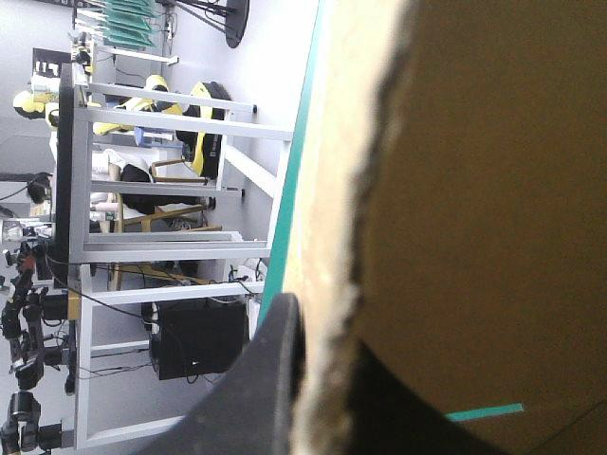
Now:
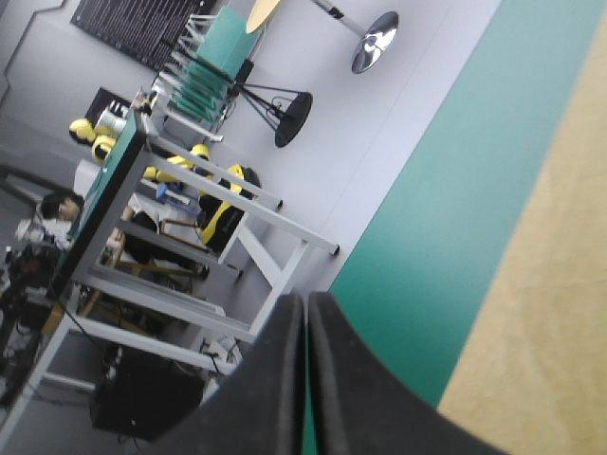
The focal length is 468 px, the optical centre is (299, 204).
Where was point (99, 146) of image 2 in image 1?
[51, 114]
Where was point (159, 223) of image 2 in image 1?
[149, 169]
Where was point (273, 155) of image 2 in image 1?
[231, 59]
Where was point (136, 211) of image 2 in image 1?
[121, 166]
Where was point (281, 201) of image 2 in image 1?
[254, 106]
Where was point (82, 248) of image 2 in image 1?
[66, 229]
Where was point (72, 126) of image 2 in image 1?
[15, 102]
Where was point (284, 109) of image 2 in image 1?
[223, 3]
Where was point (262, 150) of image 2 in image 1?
[218, 57]
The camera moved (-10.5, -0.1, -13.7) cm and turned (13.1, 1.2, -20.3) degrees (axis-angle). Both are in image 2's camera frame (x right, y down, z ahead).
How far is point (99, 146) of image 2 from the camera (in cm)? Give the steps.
Same point in image 1: (51, 114)
Lens distortion: small
Without the rotation = (51, 114) rotated by (-13.1, -1.2, 20.3) degrees = (75, 140)
Parallax in x = 75 - 99 = -24 px
Pixels from centre = 75 - 299 = -224 px
Depth = (focal length * move right - pixels from centre * move ahead) / parallax = (468 * (-10.5) - (-224) * (-13.7)) / (-24) = (-4914 - 3068.8) / (-24) = -7982.8 / (-24) = 332.6 cm
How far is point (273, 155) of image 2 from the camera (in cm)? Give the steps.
Same point in image 1: (231, 59)
Lens distortion: small
Without the rotation = (231, 59) rotated by (-13.1, -1.2, 20.3) degrees = (258, 153)
Parallax in x = 258 - 273 = -15 px
Pixels from centre = 258 - 299 = -41 px
Depth = (focal length * move right - pixels from centre * move ahead) / parallax = (468 * (-10.5) - (-41) * (-13.7)) / (-15) = (-4914 - 561.7) / (-15) = -5475.7 / (-15) = 365.0 cm
